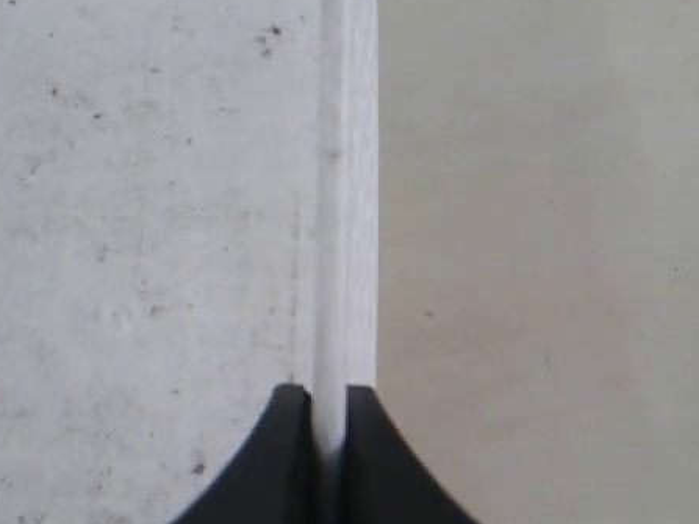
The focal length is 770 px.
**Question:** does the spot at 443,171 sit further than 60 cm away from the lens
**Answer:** No

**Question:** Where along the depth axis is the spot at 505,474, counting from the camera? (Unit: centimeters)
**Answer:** 26 cm.

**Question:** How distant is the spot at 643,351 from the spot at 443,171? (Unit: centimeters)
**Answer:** Close to 9 cm.

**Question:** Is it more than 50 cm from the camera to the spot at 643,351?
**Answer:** No

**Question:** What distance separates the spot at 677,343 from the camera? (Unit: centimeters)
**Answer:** Its depth is about 27 cm.

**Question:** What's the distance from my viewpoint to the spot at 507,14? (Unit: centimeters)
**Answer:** About 31 cm from the camera.

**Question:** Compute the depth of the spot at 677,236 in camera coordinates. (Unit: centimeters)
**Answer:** Estimated at 28 cm.

